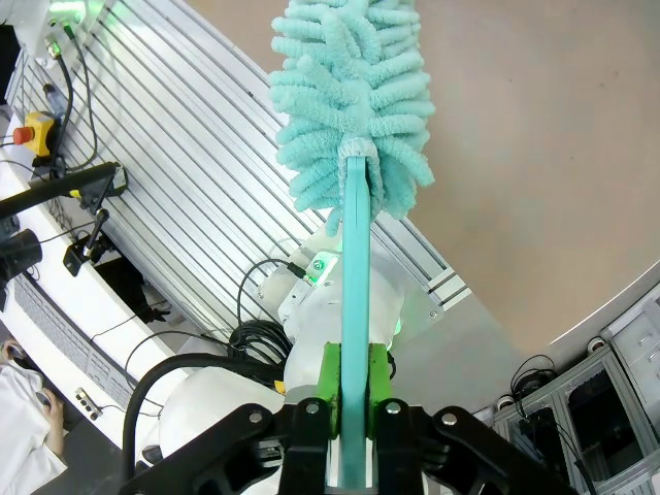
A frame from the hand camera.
nearer the camera? the point at 492,461 or the point at 129,58
[A] the point at 492,461
[B] the point at 129,58
Answer:
A
I'd like to know the distance between the point at 600,96 and the point at 328,98.
[A] 60.1in
[B] 36.5in
[C] 13.4in
[D] 22.1in
Answer:
C
From the camera's viewpoint, is the point at 233,273 closer in than the point at 328,98?
[A] Yes
[B] No
Answer:
B
